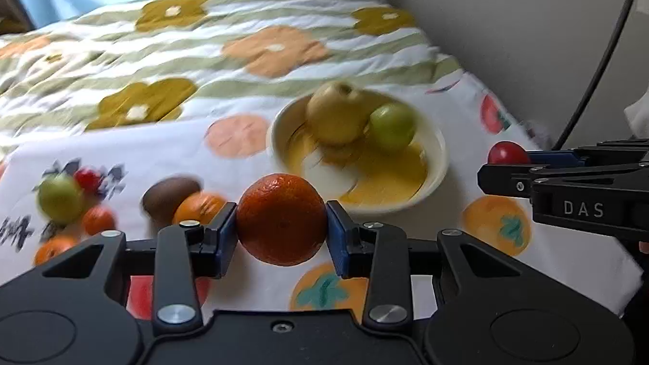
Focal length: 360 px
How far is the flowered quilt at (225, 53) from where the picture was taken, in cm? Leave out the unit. 96.1
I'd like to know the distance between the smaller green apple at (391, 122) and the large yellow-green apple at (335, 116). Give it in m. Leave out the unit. 0.063
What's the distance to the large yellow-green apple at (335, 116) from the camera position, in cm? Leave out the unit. 39.1
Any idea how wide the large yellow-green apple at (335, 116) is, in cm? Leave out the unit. 6.7
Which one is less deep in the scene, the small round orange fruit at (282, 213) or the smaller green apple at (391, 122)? small round orange fruit
